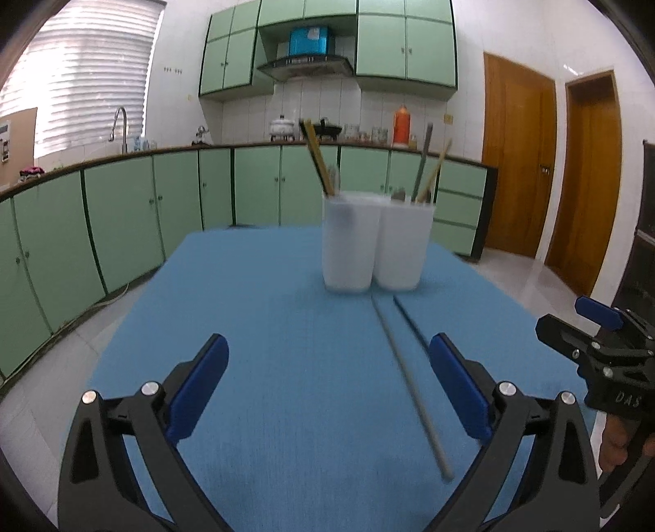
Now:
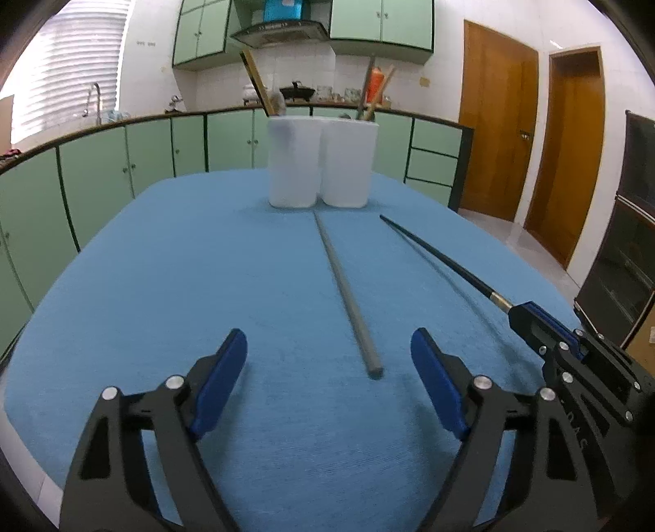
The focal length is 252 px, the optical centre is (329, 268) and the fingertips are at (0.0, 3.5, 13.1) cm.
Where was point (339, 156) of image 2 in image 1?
[396, 241]
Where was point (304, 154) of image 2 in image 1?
[363, 240]
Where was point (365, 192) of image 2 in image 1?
[418, 273]
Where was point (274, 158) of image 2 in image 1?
[333, 241]
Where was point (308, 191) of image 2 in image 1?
[364, 274]
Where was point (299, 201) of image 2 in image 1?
[355, 284]
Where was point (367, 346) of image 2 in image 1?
[441, 455]
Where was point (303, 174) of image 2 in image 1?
[360, 259]
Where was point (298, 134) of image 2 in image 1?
[358, 220]
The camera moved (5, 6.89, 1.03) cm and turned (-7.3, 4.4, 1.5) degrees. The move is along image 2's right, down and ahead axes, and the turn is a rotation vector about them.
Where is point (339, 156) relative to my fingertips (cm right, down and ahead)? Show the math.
In image 1: (396, 241)
Lens distortion: too large to triangulate
Depth by eye ≈ 30.9 cm
Right of the camera ≈ 1.3 cm
Down from the camera ≈ -14.7 cm
From the fingertips = (right, down, depth) - fingertips = (1.3, -14.7, 30.9) - (0.0, 3.5, 13.1) = (1.3, -18.2, 17.8) cm
Would the fingertips close on that exact spot? no
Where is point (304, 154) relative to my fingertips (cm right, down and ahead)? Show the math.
In image 1: (363, 240)
Lens distortion: too large to triangulate
Depth by eye ≈ 30.0 cm
Right of the camera ≈ -3.2 cm
Down from the camera ≈ -14.7 cm
From the fingertips = (right, down, depth) - fingertips = (-3.2, -14.7, 30.0) - (0.0, 3.5, 13.1) = (-3.2, -18.2, 16.9) cm
Would the fingertips close on that exact spot? no
